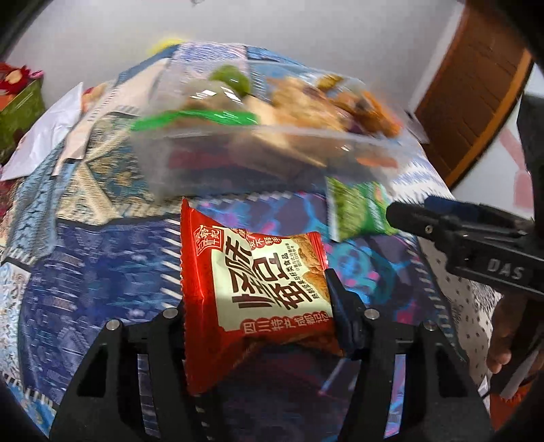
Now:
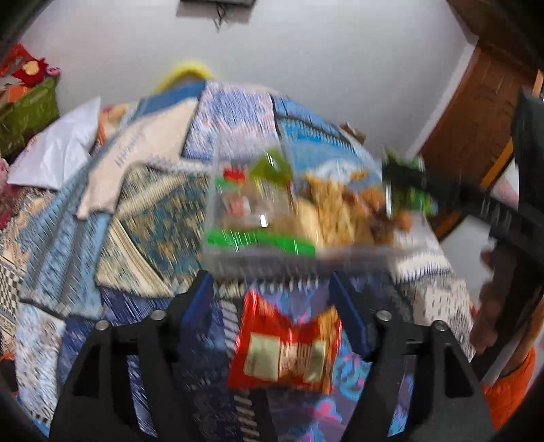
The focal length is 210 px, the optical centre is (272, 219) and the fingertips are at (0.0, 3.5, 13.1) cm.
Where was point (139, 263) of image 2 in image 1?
[96, 196]
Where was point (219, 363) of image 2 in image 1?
[153, 287]
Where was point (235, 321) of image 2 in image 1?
[179, 237]
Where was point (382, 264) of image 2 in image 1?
[367, 175]
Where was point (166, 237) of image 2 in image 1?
[124, 168]
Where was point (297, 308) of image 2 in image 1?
[259, 217]
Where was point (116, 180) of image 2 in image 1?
[86, 132]
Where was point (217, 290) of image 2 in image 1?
[166, 209]
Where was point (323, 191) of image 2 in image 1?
[280, 89]
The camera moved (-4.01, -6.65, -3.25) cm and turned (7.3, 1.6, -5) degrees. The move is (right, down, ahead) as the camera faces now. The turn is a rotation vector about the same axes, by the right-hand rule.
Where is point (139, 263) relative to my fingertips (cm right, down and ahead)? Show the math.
Match in image 1: (96, 196)
Lens distortion: too large to triangulate
Estimated depth: about 18.6 cm
Right of the camera: about -14.1 cm
Down from the camera: about 4.7 cm
Offset = (right, down, depth) - fingertips = (-14.1, 4.7, 18.6) - (0.0, 3.5, 13.1) = (-14.1, 1.2, 5.5) cm
Between the fingers? no
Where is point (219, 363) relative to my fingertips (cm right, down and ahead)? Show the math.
Match in image 1: (153, 287)
Lens distortion: too large to triangulate
Estimated depth: about 13.8 cm
Right of the camera: about -4.3 cm
Down from the camera: about 11.8 cm
Offset = (right, down, depth) - fingertips = (-4.3, 11.8, 13.8) - (0.0, 3.5, 13.1) = (-4.3, 8.3, 0.7) cm
Between the fingers? no
